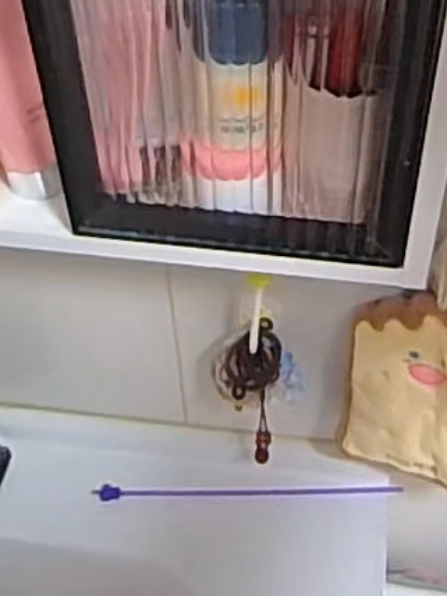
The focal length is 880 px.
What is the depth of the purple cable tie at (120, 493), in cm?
85.4
